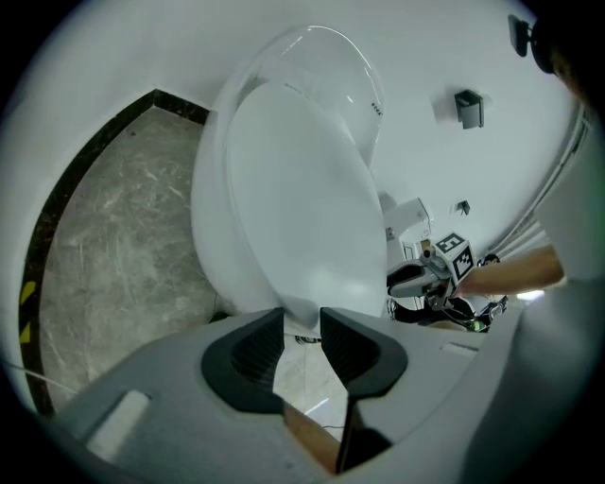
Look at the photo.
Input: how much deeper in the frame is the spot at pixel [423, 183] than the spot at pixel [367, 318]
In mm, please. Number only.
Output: 759
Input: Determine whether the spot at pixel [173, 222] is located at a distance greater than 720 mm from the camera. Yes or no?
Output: No
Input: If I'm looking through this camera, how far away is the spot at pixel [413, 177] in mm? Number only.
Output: 799
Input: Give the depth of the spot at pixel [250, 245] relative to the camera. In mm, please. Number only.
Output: 106
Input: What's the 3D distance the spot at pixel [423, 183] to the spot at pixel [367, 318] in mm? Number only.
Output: 1238
